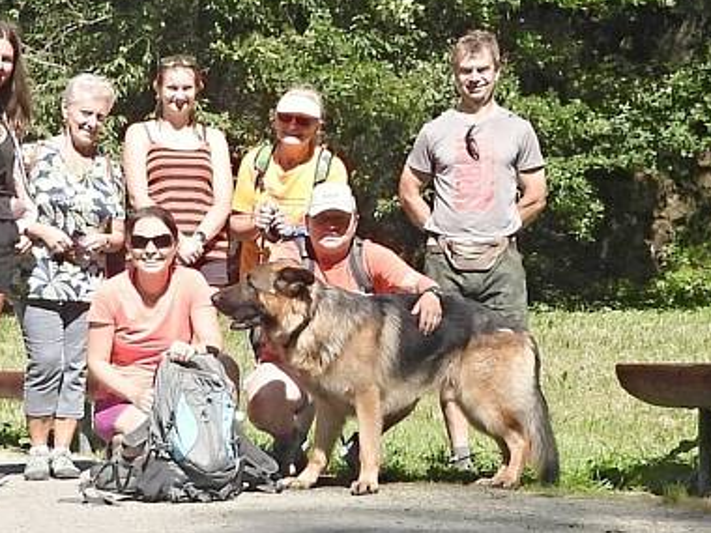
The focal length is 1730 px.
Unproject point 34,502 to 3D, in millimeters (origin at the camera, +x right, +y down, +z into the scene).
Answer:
(-1394, 1024, 7462)

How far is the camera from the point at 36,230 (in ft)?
26.8

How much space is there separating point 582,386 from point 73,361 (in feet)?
21.7

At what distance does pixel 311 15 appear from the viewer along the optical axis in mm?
23568

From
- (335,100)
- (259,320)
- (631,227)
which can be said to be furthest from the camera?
(631,227)

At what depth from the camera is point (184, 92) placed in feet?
26.7

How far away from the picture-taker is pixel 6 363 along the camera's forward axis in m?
17.3

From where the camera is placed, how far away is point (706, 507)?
720cm

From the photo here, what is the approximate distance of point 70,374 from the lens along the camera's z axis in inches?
331

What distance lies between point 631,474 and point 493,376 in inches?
40.4

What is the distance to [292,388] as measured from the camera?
26.1ft

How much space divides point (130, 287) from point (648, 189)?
2165 cm

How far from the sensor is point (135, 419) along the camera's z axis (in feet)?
24.9

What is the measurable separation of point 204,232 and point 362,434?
1247 mm

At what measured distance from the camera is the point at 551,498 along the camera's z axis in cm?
751

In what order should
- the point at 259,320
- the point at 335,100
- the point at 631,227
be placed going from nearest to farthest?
the point at 259,320
the point at 335,100
the point at 631,227

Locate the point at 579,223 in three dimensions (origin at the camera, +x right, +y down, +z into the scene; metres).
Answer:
(3.29, -0.63, 25.53)

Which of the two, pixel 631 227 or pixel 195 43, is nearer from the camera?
pixel 195 43

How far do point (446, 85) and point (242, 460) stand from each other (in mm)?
16046

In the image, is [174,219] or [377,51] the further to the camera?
[377,51]

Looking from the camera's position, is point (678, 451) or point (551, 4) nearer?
point (678, 451)

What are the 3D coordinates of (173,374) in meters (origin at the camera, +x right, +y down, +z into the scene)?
(-0.78, 0.47, 7.40)

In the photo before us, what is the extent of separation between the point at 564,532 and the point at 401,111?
16.4m
